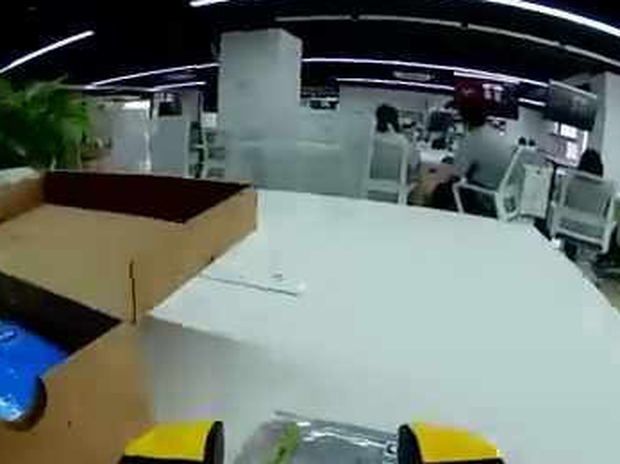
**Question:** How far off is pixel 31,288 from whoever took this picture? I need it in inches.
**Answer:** 7.9 inches

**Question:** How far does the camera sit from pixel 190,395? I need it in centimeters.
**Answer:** 25.0 centimeters

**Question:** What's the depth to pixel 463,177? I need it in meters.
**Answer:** 2.425 meters

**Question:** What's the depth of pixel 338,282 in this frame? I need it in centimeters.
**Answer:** 47.1 centimeters

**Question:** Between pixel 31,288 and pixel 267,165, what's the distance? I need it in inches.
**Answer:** 38.8 inches

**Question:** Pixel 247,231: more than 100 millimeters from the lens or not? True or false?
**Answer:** True

